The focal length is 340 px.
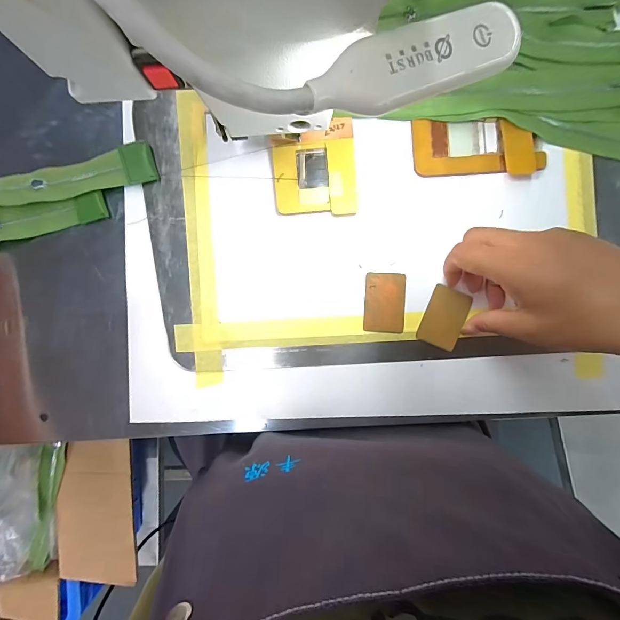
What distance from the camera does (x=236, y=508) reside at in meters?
0.206

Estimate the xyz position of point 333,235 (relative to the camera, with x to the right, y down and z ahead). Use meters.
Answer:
(0.021, -0.066, 0.299)

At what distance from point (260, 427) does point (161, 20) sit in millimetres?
276

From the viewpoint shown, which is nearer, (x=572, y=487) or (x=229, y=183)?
(x=229, y=183)

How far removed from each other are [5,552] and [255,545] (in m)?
0.431

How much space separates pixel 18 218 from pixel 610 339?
454 mm

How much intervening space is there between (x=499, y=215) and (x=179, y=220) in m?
0.285

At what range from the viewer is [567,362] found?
292 mm

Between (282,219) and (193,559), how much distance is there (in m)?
0.249

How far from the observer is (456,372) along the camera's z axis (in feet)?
0.955

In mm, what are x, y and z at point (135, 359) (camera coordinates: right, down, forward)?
(-155, 44, 298)

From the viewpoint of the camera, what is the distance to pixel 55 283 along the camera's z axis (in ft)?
1.012

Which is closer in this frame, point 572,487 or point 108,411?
point 108,411

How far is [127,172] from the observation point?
290 millimetres

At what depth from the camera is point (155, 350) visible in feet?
0.972

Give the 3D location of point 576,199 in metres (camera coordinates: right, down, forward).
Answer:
(0.236, -0.098, 0.297)

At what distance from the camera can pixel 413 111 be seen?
28.5cm

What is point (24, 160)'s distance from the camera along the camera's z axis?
0.299m

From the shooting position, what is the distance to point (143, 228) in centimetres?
29.9

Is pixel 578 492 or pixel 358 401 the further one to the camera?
pixel 578 492

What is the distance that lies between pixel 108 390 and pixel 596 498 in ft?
2.404
